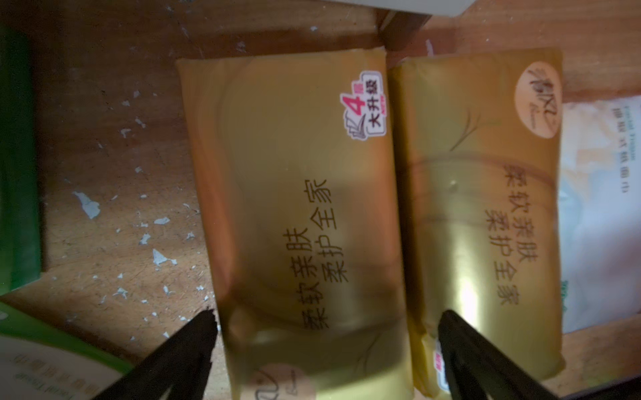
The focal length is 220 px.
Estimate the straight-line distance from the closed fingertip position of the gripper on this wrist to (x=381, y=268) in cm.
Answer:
3.2

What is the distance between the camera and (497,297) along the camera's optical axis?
10.3cm

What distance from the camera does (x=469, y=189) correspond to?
0.326 feet

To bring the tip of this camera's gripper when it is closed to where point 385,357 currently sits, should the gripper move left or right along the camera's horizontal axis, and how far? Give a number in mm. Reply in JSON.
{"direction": "right", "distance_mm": 27}

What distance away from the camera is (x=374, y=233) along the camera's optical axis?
0.10 meters

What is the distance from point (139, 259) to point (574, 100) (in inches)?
14.04

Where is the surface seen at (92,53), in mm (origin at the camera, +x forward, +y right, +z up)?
(135, -140, 79)

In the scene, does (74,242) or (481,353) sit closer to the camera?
(481,353)

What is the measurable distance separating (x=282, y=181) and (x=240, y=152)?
1.9cm

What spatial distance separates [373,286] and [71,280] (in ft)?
0.62

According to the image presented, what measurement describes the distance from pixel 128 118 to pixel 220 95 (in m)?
0.10

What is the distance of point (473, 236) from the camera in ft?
0.33

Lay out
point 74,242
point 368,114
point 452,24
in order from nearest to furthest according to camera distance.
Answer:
point 368,114 < point 74,242 < point 452,24

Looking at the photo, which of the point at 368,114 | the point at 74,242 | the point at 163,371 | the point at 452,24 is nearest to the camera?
the point at 163,371

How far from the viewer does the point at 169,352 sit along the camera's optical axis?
71 millimetres

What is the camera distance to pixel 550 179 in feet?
0.34

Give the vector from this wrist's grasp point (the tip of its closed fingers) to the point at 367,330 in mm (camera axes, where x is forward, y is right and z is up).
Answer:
(1, 19, -5)

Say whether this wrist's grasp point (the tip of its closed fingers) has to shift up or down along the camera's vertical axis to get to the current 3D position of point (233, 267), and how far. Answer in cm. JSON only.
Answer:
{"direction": "up", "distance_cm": 2.3}

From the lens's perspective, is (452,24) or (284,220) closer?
(284,220)

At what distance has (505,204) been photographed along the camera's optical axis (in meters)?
0.10

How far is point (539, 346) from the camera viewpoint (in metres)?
0.11

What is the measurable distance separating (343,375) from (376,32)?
0.636 ft

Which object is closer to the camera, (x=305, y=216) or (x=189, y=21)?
(x=305, y=216)

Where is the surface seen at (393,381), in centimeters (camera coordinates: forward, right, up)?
(10.2, 3.2, -8.0)

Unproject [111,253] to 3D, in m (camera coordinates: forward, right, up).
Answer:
(0.145, -0.138, -0.036)

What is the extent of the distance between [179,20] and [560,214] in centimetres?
25.8

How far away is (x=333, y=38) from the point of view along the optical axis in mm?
156
